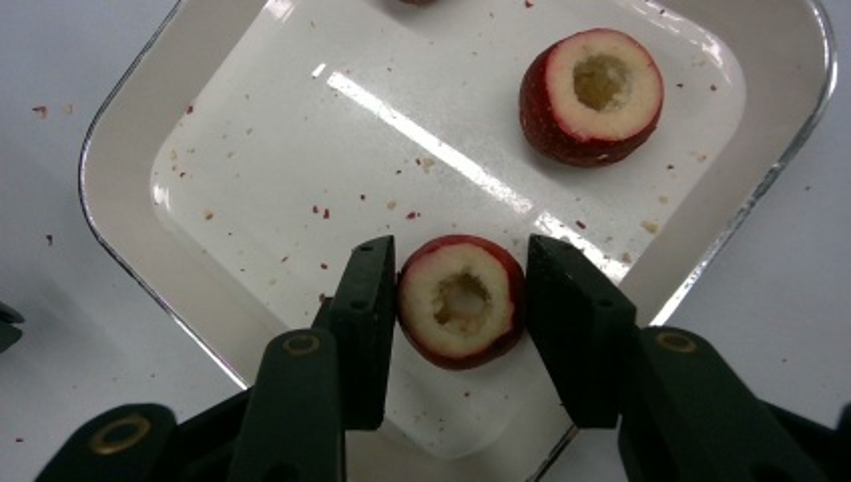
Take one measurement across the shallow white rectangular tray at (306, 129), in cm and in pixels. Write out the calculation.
True size ≈ 17.1 cm
Endpoints: (81, 191), (761, 191)
Size in pixels = 761 − 81 = 680 px
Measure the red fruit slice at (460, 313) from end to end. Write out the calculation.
True size ≈ 2.5 cm
Endpoints: (460, 235), (460, 368)
Size in pixels = 368 − 235 = 133 px
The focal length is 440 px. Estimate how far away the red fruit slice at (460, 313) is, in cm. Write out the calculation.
Distance from the camera = focal length × true size ÷ size in pixels = 440 × 2.5 ÷ 133 = 8.3 cm
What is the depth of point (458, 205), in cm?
11.7
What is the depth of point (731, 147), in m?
0.104
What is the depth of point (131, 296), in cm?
13.8
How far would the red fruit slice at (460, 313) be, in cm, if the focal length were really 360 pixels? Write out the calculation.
Distance from the camera = focal length × true size ÷ size in pixels = 360 × 2.5 ÷ 133 = 6.8 cm
